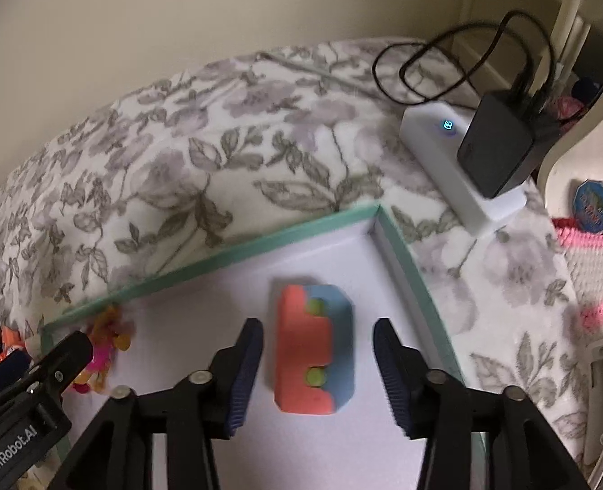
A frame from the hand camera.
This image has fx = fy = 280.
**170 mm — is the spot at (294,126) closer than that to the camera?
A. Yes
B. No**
B. No

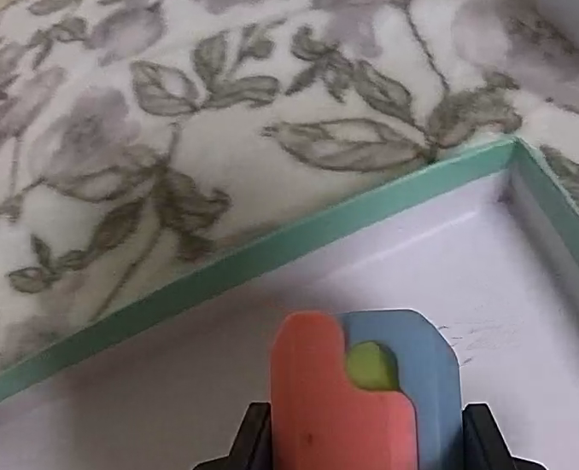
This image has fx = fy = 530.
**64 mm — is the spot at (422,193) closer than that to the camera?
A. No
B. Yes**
A. No

